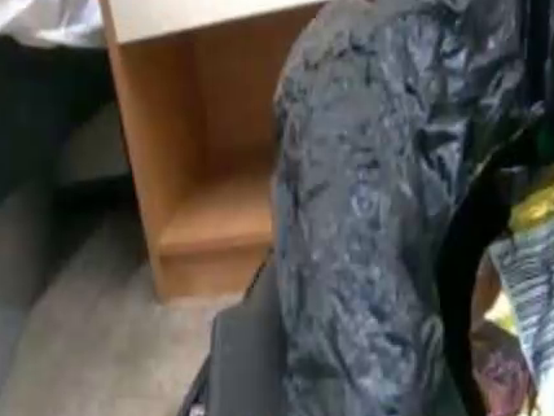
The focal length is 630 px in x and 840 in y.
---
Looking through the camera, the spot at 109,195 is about 48.7 in away.
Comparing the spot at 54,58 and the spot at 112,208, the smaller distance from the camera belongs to the spot at 54,58.
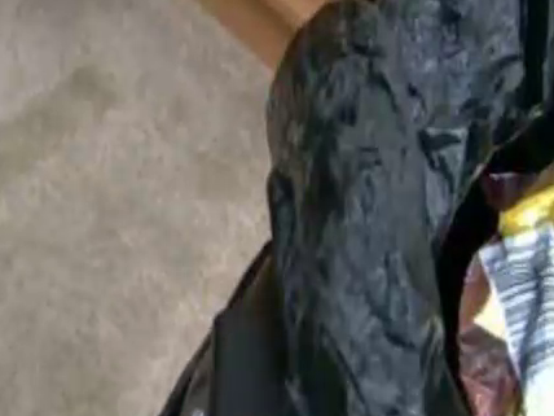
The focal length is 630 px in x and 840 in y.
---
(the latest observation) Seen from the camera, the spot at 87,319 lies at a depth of 18.5 in.
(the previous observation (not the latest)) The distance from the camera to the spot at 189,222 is 36.3 in.
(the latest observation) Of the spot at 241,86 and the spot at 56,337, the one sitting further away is the spot at 241,86.
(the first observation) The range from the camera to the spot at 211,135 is 45.3 in.
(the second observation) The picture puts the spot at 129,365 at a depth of 18.4 in.
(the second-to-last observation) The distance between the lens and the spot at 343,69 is 5.0 in.
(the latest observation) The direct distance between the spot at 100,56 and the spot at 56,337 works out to 10.8 in.
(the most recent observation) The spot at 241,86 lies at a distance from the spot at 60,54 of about 8.4 in.
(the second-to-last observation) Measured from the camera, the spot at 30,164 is 30.9 in away.
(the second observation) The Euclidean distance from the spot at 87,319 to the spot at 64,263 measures 1.6 in.
